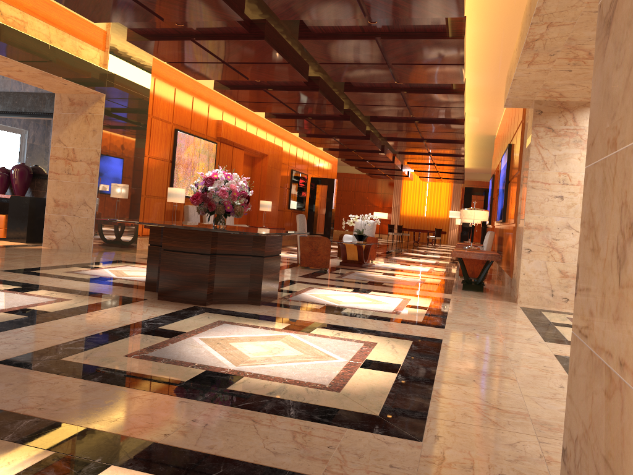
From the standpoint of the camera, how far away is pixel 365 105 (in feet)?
36.6

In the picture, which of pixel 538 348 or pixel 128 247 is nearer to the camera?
pixel 538 348

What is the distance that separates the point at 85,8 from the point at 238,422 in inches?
243

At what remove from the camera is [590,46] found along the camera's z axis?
5.11m

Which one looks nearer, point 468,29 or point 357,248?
point 468,29

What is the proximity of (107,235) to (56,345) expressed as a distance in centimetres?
673

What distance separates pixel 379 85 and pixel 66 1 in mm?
5257

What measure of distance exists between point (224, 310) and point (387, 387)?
7.60 feet

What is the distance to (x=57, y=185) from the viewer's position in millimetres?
9653

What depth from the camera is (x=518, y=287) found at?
7403 mm

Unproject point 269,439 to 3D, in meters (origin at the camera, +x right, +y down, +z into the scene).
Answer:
(-0.20, 0.93, 2.27)

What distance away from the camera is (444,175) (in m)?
24.6

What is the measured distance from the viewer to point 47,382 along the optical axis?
2.73m

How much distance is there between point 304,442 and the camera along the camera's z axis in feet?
7.43

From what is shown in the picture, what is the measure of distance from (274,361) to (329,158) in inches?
867

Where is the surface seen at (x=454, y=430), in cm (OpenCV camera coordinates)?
(64, 100, 254)

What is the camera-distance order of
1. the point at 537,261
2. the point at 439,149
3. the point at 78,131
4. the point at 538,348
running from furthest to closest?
the point at 439,149
the point at 78,131
the point at 537,261
the point at 538,348

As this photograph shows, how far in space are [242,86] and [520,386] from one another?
8577 millimetres

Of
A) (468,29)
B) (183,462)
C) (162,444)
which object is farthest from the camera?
(468,29)

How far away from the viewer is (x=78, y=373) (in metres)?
2.91

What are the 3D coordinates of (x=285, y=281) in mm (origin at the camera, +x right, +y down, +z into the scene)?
(-427, 923, 7644)

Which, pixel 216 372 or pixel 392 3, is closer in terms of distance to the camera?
pixel 216 372

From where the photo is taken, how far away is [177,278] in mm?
5290
